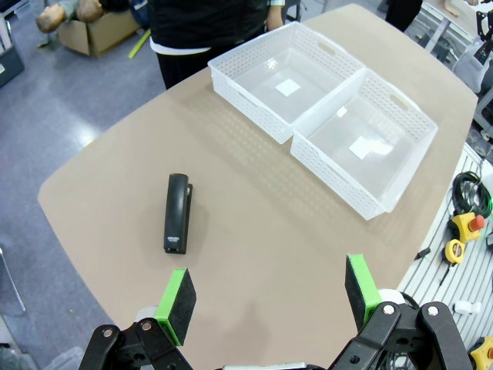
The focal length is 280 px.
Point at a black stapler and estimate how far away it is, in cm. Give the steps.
Position in the image: (179, 200)
Opposite edges: (173, 253), (181, 174)
Size in the image = sqrt((181 - 173)^2 + (253 - 174)^2) = 79 px
Real size ≈ 11.8 cm
Distance from the camera = focal length * real size / size in the image = 280 * 11.8 / 79 = 41.8 cm
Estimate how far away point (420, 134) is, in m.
0.547
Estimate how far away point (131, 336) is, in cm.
8.9
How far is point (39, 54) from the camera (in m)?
1.908
